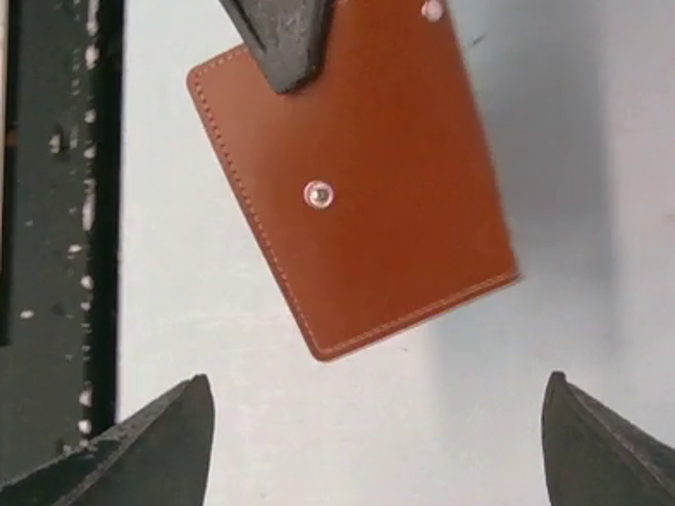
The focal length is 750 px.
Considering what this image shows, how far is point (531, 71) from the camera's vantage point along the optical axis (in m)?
0.333

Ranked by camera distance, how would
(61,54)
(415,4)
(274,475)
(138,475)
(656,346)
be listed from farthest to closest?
1. (61,54)
2. (274,475)
3. (656,346)
4. (415,4)
5. (138,475)

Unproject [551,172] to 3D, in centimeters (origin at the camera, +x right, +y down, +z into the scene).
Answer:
(9.4, -3.5, 32.2)

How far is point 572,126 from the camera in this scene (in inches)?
12.76

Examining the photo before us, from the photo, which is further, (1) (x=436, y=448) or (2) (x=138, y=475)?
(1) (x=436, y=448)

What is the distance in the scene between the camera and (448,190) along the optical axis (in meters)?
0.236

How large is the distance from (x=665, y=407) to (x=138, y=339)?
0.770 ft

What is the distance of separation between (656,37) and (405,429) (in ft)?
0.667

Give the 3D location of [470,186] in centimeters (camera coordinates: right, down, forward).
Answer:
(4.3, -2.1, 23.6)

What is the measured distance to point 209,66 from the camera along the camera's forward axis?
0.234m

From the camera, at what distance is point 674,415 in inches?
11.57

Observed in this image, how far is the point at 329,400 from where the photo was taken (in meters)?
0.325

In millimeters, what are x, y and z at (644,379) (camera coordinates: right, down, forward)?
(128, 53, 299)

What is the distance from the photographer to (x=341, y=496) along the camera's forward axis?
0.316 m

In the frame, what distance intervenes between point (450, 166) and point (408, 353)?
0.112 meters

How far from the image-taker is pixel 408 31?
0.229 metres

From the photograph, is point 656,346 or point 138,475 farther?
point 656,346

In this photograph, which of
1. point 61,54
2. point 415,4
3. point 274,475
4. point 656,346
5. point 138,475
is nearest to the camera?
point 138,475

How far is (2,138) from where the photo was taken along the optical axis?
378mm

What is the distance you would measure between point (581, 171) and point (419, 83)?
0.397 feet

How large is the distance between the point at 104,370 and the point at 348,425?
11.8 cm

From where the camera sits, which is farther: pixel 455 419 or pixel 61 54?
pixel 61 54

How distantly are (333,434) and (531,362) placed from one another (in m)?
0.091
